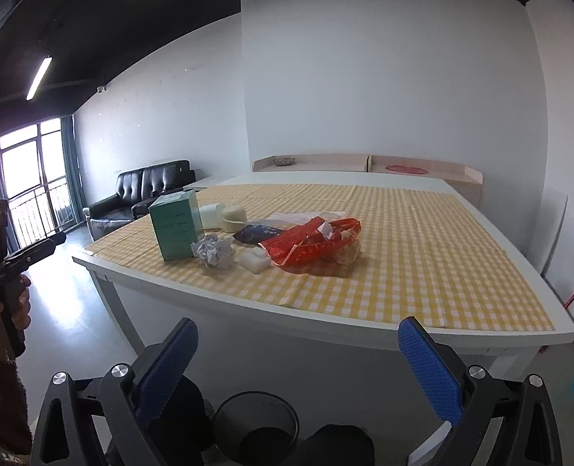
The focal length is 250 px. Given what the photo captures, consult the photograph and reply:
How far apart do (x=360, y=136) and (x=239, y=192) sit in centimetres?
121.7

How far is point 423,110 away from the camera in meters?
1.477

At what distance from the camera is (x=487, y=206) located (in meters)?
1.515

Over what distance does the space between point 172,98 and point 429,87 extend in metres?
2.781

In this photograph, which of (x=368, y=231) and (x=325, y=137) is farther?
(x=325, y=137)

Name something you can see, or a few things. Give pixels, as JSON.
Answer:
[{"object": "black wire-mesh waste bin", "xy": [255, 428]}]

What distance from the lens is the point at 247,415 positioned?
0.670m

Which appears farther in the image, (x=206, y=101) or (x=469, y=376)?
(x=206, y=101)

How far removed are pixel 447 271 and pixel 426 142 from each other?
1.636 meters

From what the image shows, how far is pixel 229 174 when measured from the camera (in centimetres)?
261.3

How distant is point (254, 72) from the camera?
182.2cm

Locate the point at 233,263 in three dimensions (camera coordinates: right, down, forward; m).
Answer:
(-0.094, 0.053, 0.427)

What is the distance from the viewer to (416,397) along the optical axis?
754 millimetres

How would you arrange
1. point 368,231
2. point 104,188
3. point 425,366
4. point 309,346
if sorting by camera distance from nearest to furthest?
point 425,366
point 368,231
point 309,346
point 104,188

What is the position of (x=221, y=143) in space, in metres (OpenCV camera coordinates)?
(-0.709, -0.978, 2.511)

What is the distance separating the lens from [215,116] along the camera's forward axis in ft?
7.931

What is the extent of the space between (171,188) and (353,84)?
214.6 centimetres

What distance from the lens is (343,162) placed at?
184.0 cm
